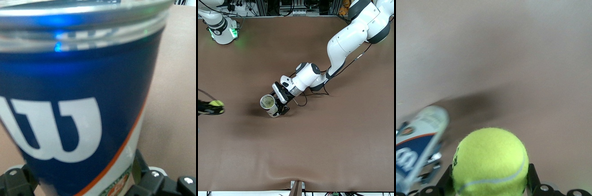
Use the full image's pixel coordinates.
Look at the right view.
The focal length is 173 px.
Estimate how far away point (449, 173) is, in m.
0.136
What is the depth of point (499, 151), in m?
0.134
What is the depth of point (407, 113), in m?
0.476
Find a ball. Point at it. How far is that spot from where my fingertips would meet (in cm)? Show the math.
Where the fingertips would meet: at (491, 170), depth ≈ 16.4 cm
Ball: at (489, 169), depth ≈ 12.6 cm
Forward = object depth − fingertip depth = 12.6 − 16.4 = -3.8 cm
Right of the fingertips ≈ 0.1 cm
Down from the fingertips ≈ -1.5 cm
Straight-line distance = √(forward² + right² + down²) = √((-3.8)² + 0.1² + (-1.5)²) = 4.1 cm
